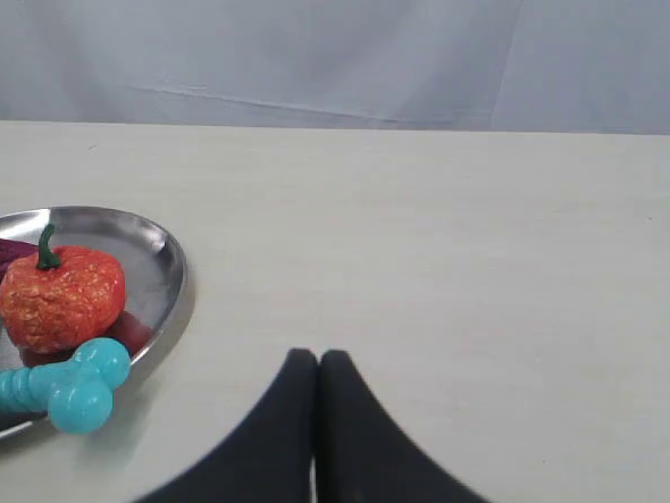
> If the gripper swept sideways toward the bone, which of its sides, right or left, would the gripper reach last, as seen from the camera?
Left
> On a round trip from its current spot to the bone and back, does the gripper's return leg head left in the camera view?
No
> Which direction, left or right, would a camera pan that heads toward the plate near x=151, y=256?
Left
